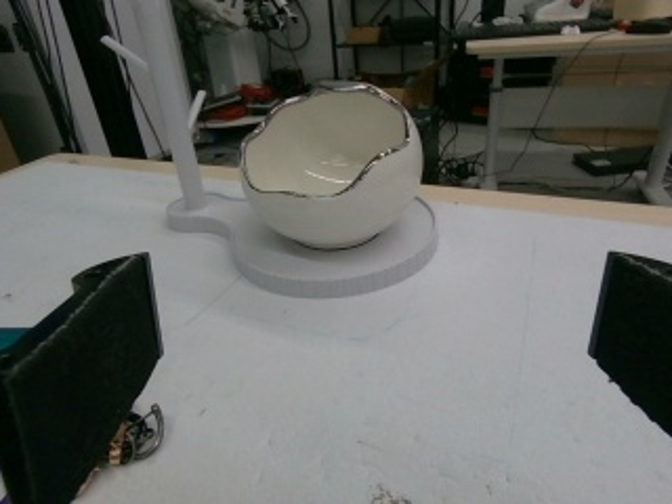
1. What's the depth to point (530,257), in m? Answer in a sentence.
Point (530,257) has a depth from the camera of 0.337 m.
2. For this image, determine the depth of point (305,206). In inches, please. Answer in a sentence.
The estimated depth of point (305,206) from the camera is 11.6 in.
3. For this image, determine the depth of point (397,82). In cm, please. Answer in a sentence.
The distance between the lens and point (397,82) is 262.9 cm.
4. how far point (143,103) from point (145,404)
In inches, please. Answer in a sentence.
distance from point (143,103) to point (145,404) is roughly 62.9 in
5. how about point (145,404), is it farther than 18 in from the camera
No.
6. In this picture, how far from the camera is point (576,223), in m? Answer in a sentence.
Point (576,223) has a depth from the camera of 0.375 m.
